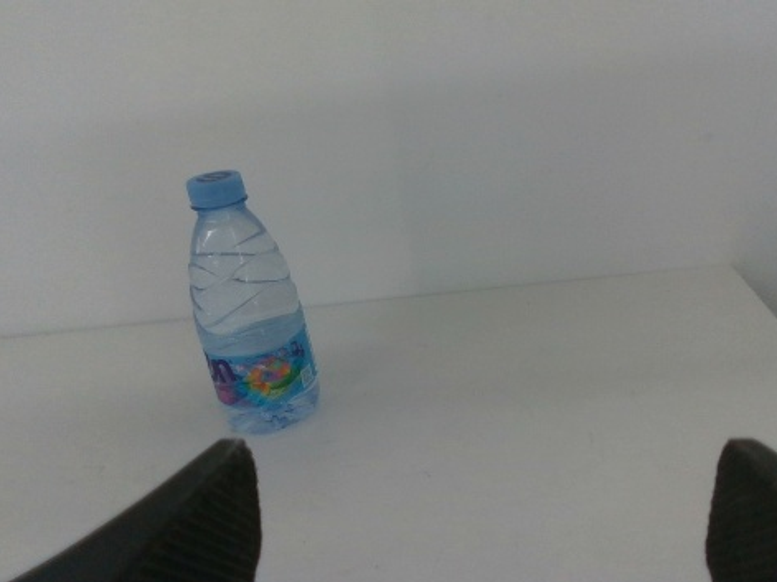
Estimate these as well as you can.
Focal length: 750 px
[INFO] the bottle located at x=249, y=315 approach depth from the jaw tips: 31.4 cm.
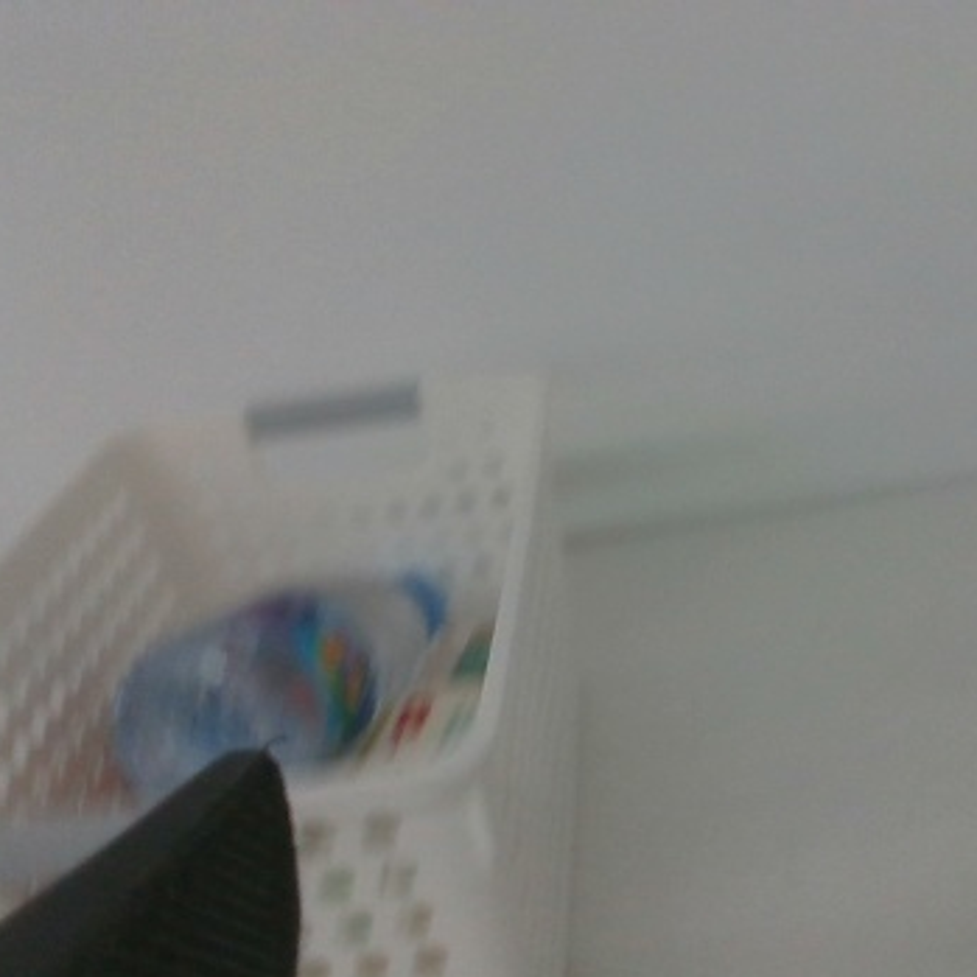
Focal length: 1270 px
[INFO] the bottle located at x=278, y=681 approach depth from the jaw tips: 28.4 cm.
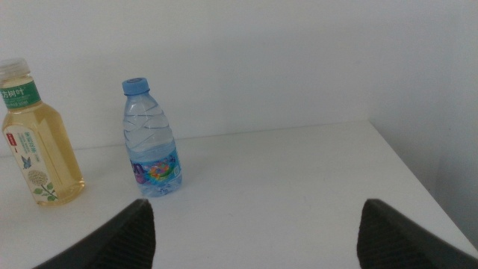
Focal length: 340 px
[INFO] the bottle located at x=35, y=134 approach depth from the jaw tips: 31.7 cm.
